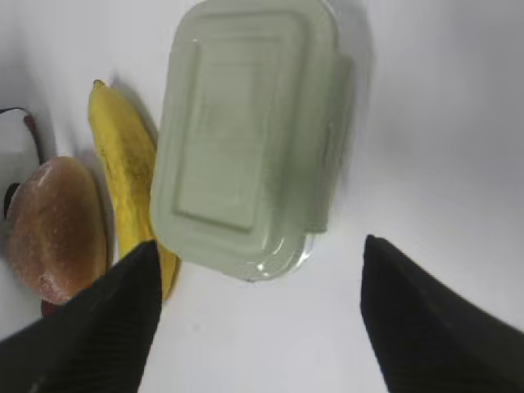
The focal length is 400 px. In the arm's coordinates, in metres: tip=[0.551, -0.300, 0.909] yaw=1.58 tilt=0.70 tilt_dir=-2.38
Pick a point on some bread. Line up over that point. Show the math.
Bread: pixel (57, 225)
Where the gripper would land: (360, 237)
Error right in the image ≈ -0.206 m
Error up in the image ≈ 0.006 m
Image right, in the arm's axes = (cos(yaw), sin(yaw)) = (cos(1.58), sin(1.58)) = (-0.009, 1.000)
Image up, in the arm's axes = (-sin(yaw), cos(yaw)) = (-1.000, -0.009)
Move = error right × image right + error up × image up = -0.206 × (-0.009, 1.000) + 0.006 × (-1.000, -0.009) = (-0.004, -0.206) m
Target = tip + move = (0.551, -0.300) + (-0.004, -0.206) = (0.547, -0.506) m
Length of the move = √((-0.004)² + (-0.206)²) = 0.206 m
Lined up already (within 0.02 m)? 0.206 ≥ 0.02, so no
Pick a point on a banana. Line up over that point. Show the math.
Banana: pixel (127, 164)
Where the gripper would land: (360, 237)
Error right in the image ≈ -0.152 m
Error up in the image ≈ 0.047 m
Image right, in the arm's axes = (cos(yaw), sin(yaw)) = (cos(1.58), sin(1.58)) = (-0.009, 1.000)
Image up, in the arm's axes = (-sin(yaw), cos(yaw)) = (-1.000, -0.009)
Move = error right × image right + error up × image up = -0.152 × (-0.009, 1.000) + 0.047 × (-1.000, -0.009) = (-0.046, -0.152) m
Target = tip + move = (0.551, -0.300) + (-0.046, -0.152) = (0.505, -0.452) m
Length of the move = √((-0.046)² + (-0.152)²) = 0.159 m
Lined up already (within 0.02 m)? 0.159 ≥ 0.02, so no
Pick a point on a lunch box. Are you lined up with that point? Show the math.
Lunch box: pixel (245, 131)
Where the gripper would land: (360, 237)
Error right in the image ≈ -0.042 m
Error up in the image ≈ 0.054 m
Image right, in the arm's axes = (cos(yaw), sin(yaw)) = (cos(1.58), sin(1.58)) = (-0.009, 1.000)
Image up, in the arm's axes = (-sin(yaw), cos(yaw)) = (-1.000, -0.009)
Move = error right × image right + error up × image up = -0.042 × (-0.009, 1.000) + 0.054 × (-1.000, -0.009) = (-0.054, -0.042) m
Target = tip + move = (0.551, -0.300) + (-0.054, -0.042) = (0.497, -0.342) m
Length of the move = √((-0.054)² + (-0.042)²) = 0.068 m
Lined up (within 0.02 m)? 0.068 ≥ 0.02, so no
